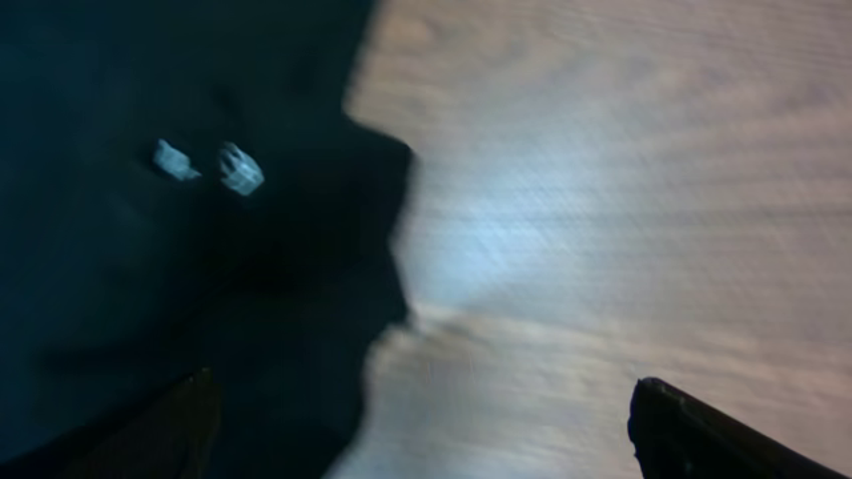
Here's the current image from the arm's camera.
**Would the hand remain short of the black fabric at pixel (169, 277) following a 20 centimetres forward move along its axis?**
No.

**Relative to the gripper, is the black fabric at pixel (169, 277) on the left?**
Yes.

